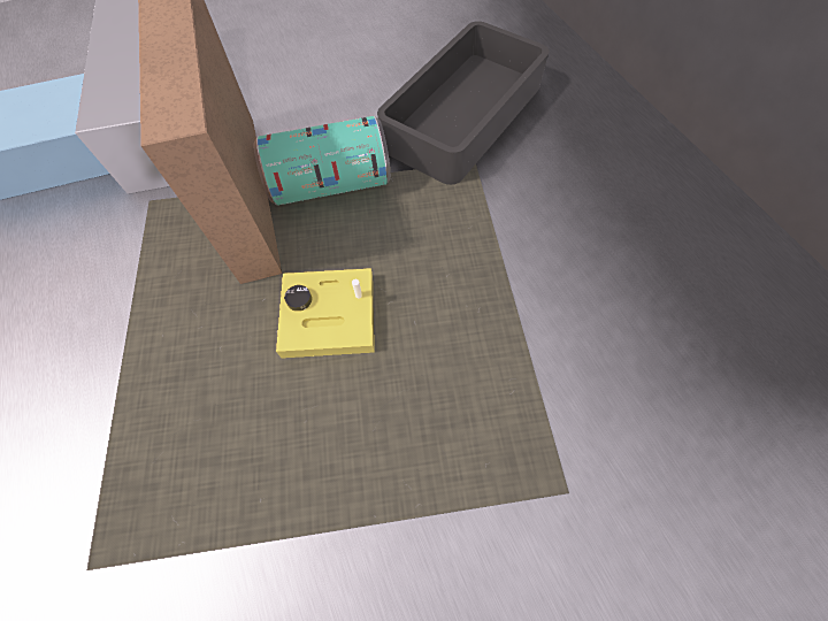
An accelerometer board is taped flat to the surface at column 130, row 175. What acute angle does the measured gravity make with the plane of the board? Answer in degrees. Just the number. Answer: 0
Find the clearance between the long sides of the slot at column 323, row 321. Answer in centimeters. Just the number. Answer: 1
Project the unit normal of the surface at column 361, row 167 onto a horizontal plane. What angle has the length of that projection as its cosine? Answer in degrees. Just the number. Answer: 22
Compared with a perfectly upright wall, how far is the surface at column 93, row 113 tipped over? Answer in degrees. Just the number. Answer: 90
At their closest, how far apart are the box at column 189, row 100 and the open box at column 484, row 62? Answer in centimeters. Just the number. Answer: 13
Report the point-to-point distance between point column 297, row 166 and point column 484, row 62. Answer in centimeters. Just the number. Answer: 30
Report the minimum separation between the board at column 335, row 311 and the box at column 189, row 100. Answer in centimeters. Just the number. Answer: 1
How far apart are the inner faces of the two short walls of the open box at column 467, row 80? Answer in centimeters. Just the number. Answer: 19
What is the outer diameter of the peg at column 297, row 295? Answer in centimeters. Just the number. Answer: 2
